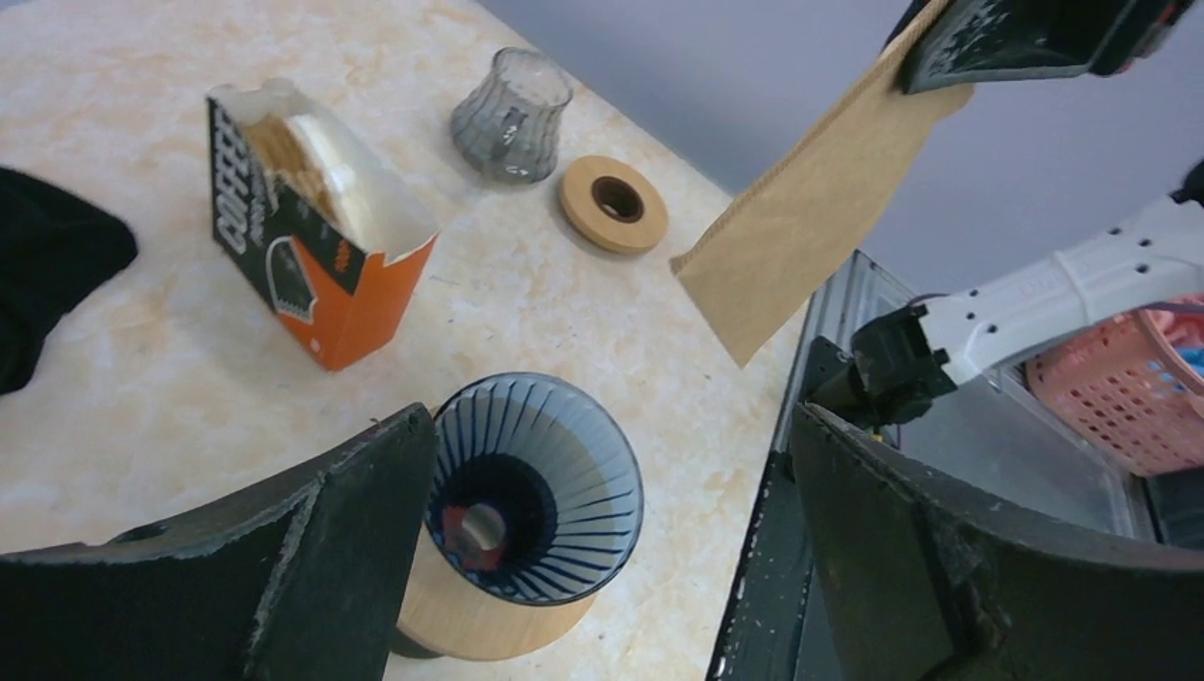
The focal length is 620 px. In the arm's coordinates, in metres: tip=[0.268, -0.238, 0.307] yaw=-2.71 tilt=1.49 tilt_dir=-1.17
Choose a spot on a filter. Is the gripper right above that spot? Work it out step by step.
Filter: at (817, 199)
Spot straight below the gripper: (483, 559)
Gap right in the picture ≈ 0.051 m
Gap up in the picture ≈ 0.067 m
Picture right, in the arm's axes = (cos(yaw), sin(yaw)) = (cos(-2.71), sin(-2.71)) = (-0.908, -0.418)
Picture up, in the arm's axes = (-sin(yaw), cos(yaw)) = (0.418, -0.908)
Move = gap right × picture right + gap up × picture up = 0.051 × (-0.908, -0.418) + 0.067 × (0.418, -0.908) = (-0.018, -0.082) m
Goal = tip + move = (0.268, -0.238) + (-0.018, -0.082) = (0.250, -0.320) m
Distance to move = √((-0.018)² + (-0.082)²) = 0.084 m
Lined up (within 0.02 m)? 0.084 ≥ 0.02, so no
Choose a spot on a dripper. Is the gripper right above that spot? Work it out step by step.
Dripper: at (547, 475)
Spot straight below the gripper: (483, 559)
Gap right in the picture ≈ 0.030 m
Gap up in the picture ≈ 0.048 m
Picture right, in the arm's axes = (cos(yaw), sin(yaw)) = (cos(-2.71), sin(-2.71)) = (-0.908, -0.418)
Picture up, in the arm's axes = (-sin(yaw), cos(yaw)) = (0.418, -0.908)
Move = gap right × picture right + gap up × picture up = 0.030 × (-0.908, -0.418) + 0.048 × (0.418, -0.908) = (-0.007, -0.056) m
Goal = tip + move = (0.268, -0.238) + (-0.007, -0.056) = (0.261, -0.294) m
Distance to move = √((-0.007)² + (-0.056)²) = 0.056 m
Lined up (within 0.02 m)? 0.056 ≥ 0.02, so no
